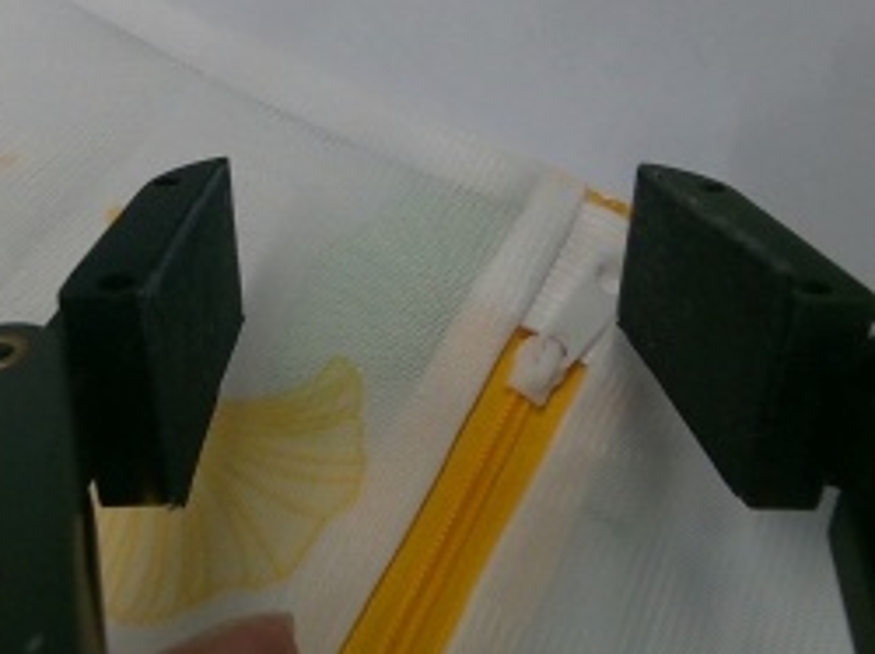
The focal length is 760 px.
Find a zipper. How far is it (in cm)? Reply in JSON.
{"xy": [414, 610], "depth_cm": 9.6}
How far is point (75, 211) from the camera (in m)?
0.123
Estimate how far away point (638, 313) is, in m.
0.101
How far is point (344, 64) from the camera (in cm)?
14.3
